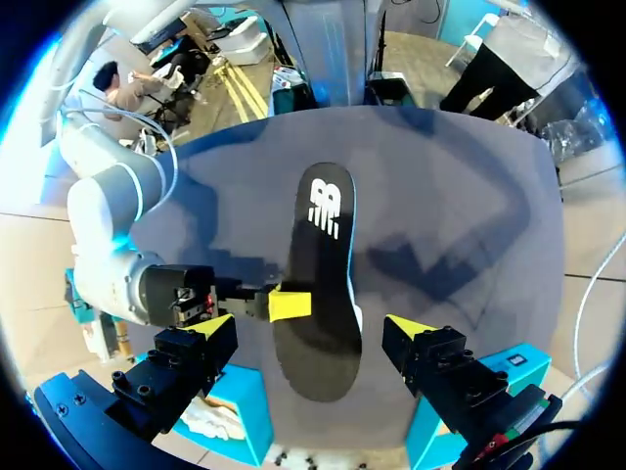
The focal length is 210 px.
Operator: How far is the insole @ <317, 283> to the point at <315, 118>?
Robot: Looks like 0.414 m.
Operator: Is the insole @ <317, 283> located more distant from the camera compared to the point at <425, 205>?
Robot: no
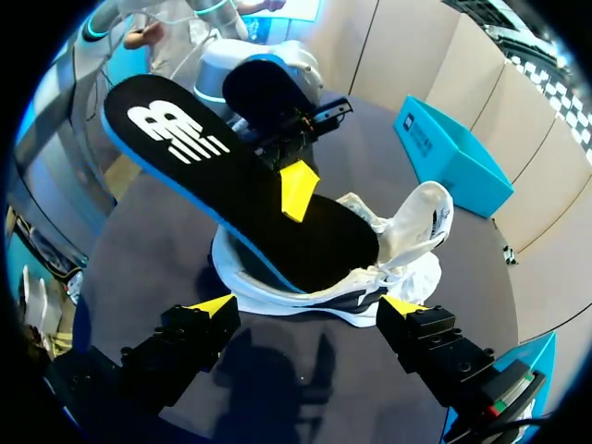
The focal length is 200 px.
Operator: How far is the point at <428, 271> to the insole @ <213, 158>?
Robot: Looks like 0.252 m.
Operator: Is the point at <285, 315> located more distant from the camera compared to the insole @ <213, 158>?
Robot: yes
